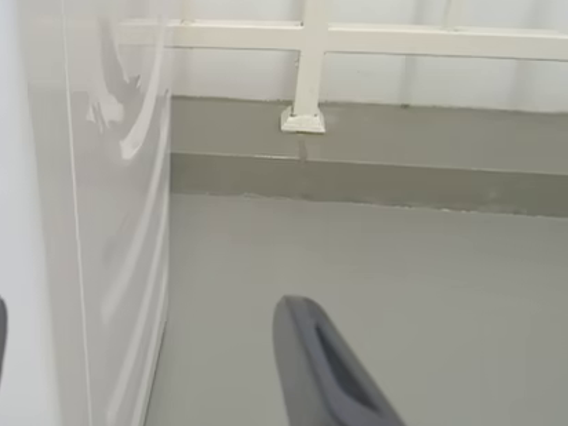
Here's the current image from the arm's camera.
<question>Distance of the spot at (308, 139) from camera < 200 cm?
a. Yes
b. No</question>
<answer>a. Yes</answer>
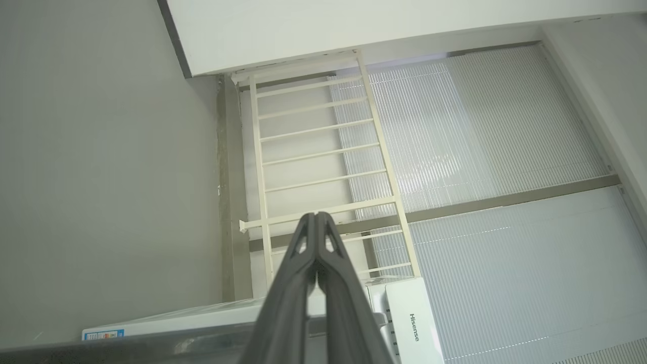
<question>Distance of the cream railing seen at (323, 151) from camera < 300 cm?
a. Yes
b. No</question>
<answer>a. Yes</answer>
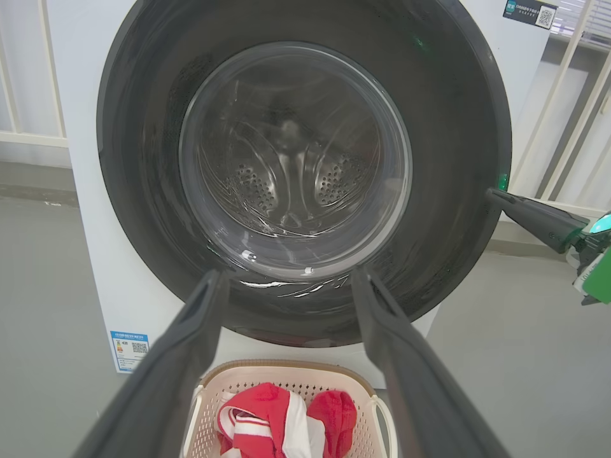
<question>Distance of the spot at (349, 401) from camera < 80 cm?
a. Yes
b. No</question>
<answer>a. Yes</answer>
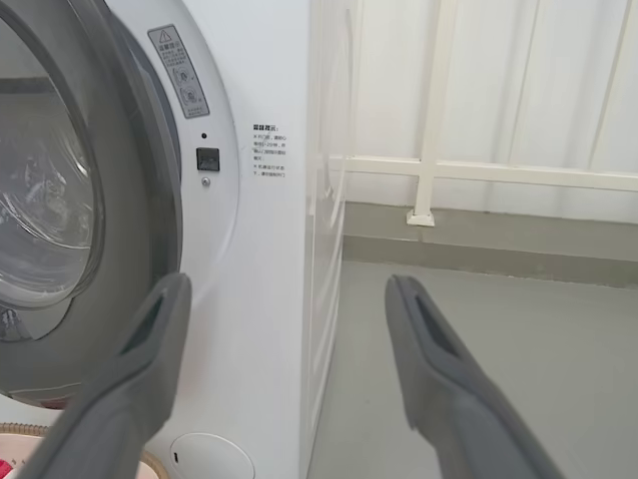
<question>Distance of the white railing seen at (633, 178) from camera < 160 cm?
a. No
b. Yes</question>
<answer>b. Yes</answer>
